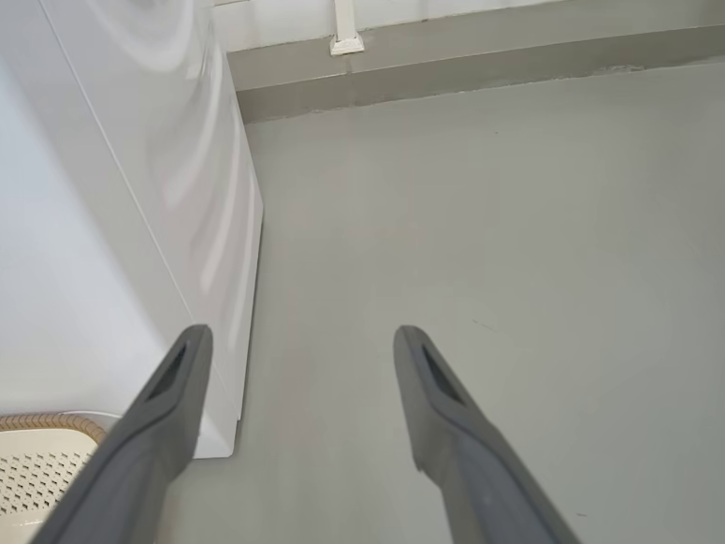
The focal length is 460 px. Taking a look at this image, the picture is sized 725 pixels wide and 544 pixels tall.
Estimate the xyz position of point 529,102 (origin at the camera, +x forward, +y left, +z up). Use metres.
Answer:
(0.906, -0.308, 0.316)

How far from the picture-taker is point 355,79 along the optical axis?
0.90m

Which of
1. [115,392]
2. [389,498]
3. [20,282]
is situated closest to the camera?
[20,282]

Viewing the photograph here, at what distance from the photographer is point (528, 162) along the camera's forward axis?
30.45 inches

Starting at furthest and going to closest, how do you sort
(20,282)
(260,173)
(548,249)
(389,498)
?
1. (260,173)
2. (548,249)
3. (389,498)
4. (20,282)

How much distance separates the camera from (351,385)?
503 millimetres

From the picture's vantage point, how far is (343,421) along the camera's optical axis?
0.47 meters

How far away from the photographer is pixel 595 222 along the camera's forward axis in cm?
66.3

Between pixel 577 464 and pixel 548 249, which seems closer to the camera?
pixel 577 464

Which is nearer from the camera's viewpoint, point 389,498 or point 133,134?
point 133,134

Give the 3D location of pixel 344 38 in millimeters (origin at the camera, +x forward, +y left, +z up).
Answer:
(919, 37, 470)

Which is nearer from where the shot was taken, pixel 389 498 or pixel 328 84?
pixel 389 498

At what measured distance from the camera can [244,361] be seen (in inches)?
19.71

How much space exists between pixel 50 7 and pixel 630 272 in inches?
24.64

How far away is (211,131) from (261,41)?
644mm

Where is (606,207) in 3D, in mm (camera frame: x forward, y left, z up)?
(683, -330, 88)

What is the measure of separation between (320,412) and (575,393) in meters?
0.25

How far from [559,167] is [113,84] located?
683 millimetres

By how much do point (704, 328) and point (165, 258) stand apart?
547 millimetres

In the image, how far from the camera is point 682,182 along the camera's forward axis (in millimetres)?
710

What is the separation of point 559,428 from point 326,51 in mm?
829

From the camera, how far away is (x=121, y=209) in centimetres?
24.4

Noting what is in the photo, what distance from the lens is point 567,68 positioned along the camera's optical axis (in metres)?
0.94
